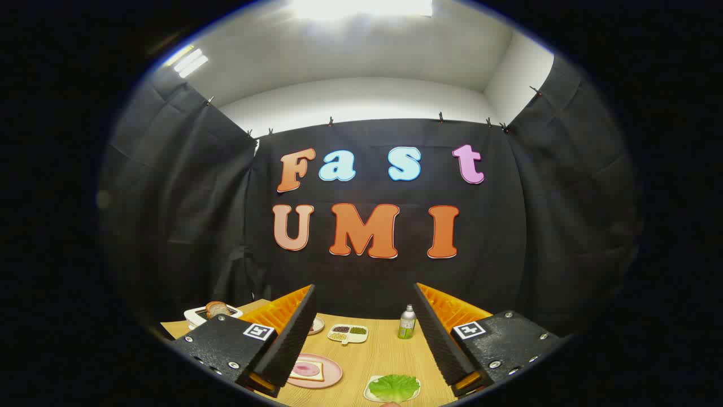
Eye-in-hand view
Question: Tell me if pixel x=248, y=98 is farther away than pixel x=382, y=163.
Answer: Yes.

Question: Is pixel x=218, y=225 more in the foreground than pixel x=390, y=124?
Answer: Yes.

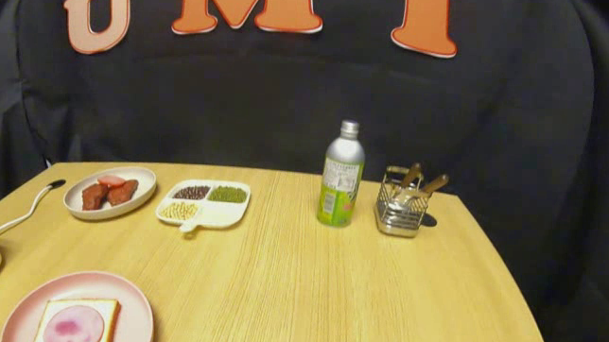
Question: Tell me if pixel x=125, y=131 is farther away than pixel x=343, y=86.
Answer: Yes.

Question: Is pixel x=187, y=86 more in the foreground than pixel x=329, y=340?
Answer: No.

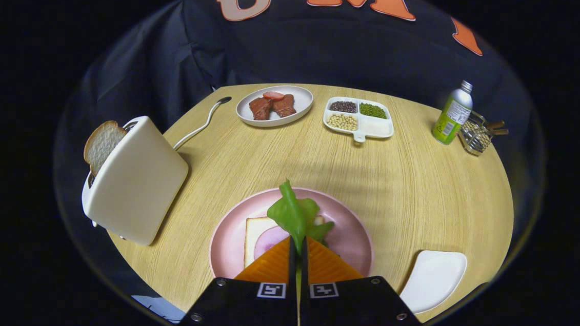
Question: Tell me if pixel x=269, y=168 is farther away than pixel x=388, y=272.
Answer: Yes.

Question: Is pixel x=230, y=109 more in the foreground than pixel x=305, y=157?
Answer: No.

